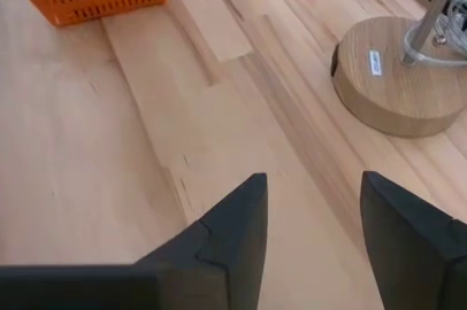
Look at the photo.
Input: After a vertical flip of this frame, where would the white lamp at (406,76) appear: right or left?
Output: Right.
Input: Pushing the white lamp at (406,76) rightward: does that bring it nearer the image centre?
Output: No.
